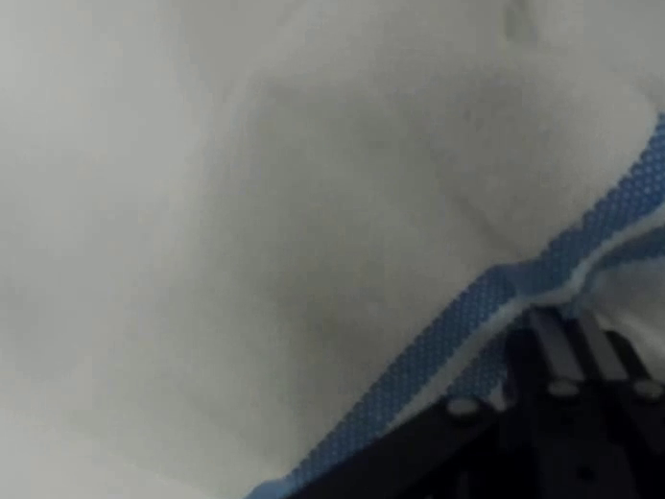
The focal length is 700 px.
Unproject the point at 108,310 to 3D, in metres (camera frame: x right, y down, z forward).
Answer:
(-0.056, 0.016, 0.189)

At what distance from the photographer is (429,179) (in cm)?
16.1

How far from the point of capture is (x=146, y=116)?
0.167 metres

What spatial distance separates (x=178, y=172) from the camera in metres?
0.172

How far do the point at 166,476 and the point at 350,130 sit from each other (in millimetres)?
115

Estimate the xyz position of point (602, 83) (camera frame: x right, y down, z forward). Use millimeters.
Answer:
(58, -36, 147)

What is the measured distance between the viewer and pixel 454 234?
0.163 metres

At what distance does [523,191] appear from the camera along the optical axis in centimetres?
15.4

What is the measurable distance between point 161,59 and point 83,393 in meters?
0.094

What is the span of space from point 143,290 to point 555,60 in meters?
0.114

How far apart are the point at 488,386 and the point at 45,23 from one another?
128mm

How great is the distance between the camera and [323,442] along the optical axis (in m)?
0.185

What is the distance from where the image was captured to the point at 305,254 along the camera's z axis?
172 millimetres

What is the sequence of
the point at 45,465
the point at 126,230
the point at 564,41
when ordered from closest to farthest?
1. the point at 564,41
2. the point at 126,230
3. the point at 45,465

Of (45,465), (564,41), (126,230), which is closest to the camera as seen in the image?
(564,41)

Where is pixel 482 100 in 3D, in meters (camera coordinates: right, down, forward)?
(0.033, -0.033, 0.152)

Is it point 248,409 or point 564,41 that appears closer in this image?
point 564,41

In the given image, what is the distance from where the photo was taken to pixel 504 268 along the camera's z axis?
6.36 inches

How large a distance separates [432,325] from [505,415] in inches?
1.78

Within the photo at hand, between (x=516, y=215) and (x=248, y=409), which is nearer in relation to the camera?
(x=516, y=215)

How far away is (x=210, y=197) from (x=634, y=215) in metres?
0.097

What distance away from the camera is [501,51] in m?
0.150

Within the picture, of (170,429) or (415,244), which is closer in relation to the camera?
(415,244)
